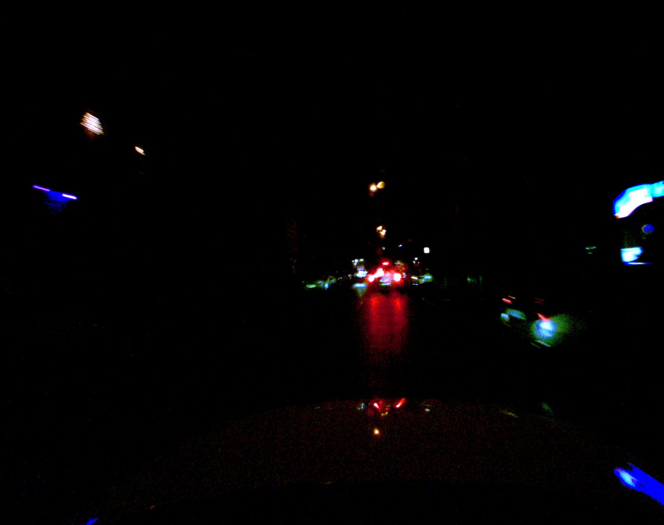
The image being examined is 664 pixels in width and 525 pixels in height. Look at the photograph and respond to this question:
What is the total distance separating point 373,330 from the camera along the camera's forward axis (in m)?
8.57

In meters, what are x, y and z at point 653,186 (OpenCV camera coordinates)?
(11.02, -2.56, 10.74)

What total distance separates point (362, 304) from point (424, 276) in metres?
12.0

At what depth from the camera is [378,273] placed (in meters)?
23.5

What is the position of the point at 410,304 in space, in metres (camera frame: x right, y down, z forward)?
(3.48, 1.80, 15.05)

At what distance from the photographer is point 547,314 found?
4800mm

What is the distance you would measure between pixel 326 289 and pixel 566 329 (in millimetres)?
20438

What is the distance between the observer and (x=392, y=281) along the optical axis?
76.3 feet

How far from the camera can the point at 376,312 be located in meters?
12.3

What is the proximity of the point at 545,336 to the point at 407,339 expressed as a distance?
325 centimetres

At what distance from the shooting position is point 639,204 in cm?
1158

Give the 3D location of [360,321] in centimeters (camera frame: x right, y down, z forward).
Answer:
(93, 173, 1061)

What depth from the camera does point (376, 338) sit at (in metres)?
7.94

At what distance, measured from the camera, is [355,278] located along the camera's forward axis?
39811mm

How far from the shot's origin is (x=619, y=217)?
1472 cm
